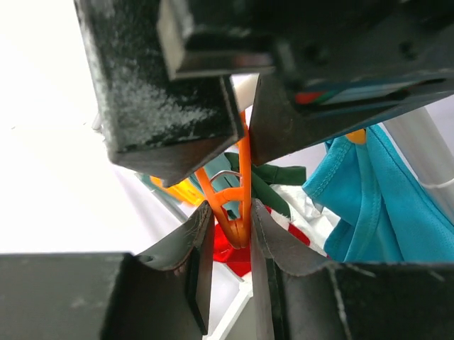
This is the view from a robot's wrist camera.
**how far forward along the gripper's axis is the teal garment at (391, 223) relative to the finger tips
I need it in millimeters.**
9 millimeters

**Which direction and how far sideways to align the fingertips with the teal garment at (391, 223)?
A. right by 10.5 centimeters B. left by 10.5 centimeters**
A

